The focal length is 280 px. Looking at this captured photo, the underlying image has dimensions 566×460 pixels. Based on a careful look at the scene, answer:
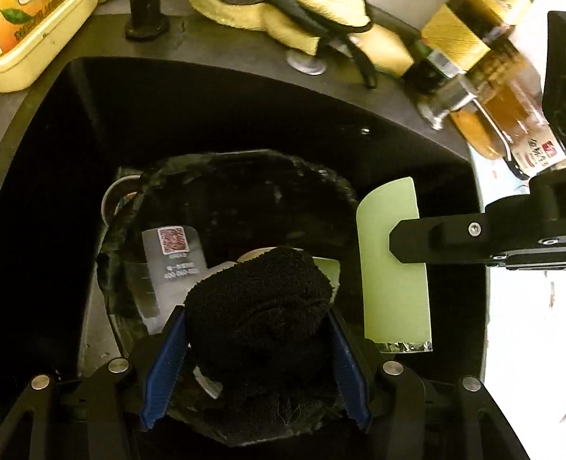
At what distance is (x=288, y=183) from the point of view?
0.265 m

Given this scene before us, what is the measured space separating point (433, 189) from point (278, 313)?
0.941 ft

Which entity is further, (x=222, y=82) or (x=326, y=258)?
(x=326, y=258)

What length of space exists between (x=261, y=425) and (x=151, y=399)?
0.153 feet

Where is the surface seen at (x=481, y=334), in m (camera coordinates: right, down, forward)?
(0.186, 0.092, 0.200)

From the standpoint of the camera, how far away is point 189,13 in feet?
0.645

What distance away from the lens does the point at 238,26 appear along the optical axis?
0.663 ft

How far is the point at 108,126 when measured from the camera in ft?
0.789

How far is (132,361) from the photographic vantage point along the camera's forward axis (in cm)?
7.2

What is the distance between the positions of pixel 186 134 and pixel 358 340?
24.8cm

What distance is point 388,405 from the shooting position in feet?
0.207

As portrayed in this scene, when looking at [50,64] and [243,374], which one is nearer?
[243,374]

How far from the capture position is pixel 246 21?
0.198 meters

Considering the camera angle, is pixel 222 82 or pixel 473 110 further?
pixel 473 110

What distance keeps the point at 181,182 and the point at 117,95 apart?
0.350 ft

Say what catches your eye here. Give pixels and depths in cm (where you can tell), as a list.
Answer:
- black-lined trash bag (239,192): 28.0 cm
- clear plastic cup (170,256)
- dark sink (43,192): 16.6 cm

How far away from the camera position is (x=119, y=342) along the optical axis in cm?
16.2

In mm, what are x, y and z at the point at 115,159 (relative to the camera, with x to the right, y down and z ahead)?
(-204, -90, 296)
